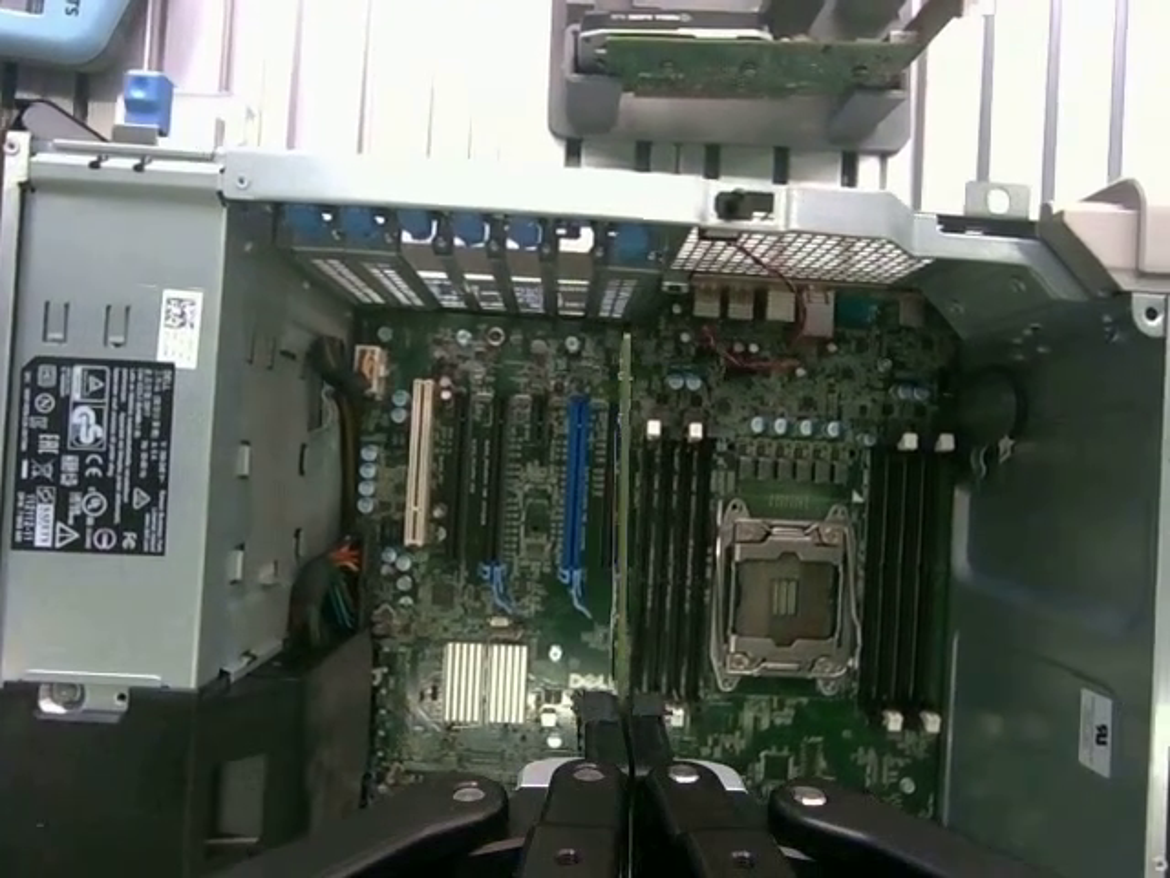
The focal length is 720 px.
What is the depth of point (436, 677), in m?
0.38
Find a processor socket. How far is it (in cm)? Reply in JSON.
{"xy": [787, 589], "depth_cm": 38.9}
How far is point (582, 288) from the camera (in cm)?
31.9
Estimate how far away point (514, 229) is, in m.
0.27
